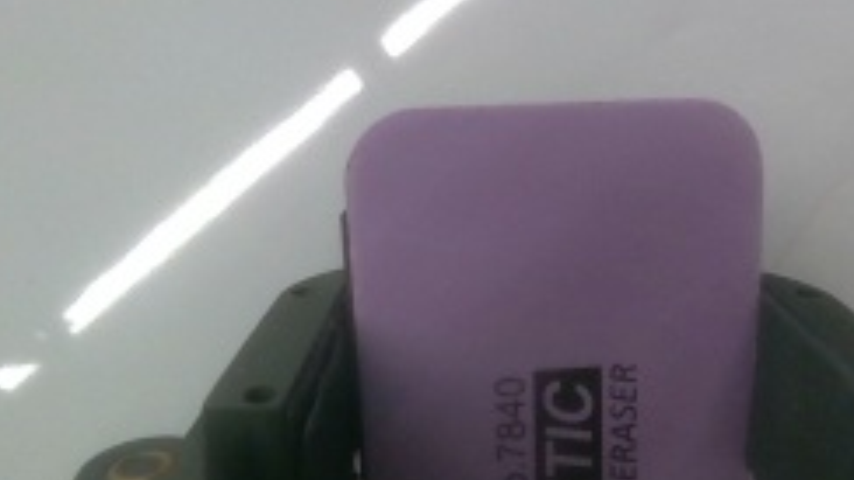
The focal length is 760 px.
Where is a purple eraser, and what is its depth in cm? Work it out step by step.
Location: (554, 218)
Endpoints: (365, 401), (747, 401)
Span in pixels = 747 - 365 = 382 px
Actual span ~ 4.4 cm
Depth = focal length * actual span / span in pixels = 760 * 4.4 / 382 = 8.8 cm
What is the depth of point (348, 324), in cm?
9.1
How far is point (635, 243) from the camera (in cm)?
8.6
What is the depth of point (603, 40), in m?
0.129
